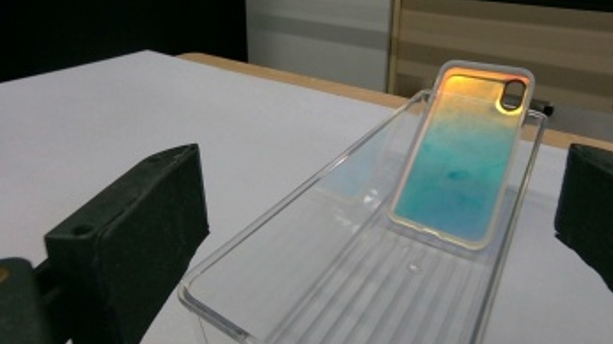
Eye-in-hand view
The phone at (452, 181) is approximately 6.8 centimetres in width.
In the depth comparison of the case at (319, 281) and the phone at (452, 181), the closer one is the case.
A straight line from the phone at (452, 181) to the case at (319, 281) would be 11.8 centimetres long.
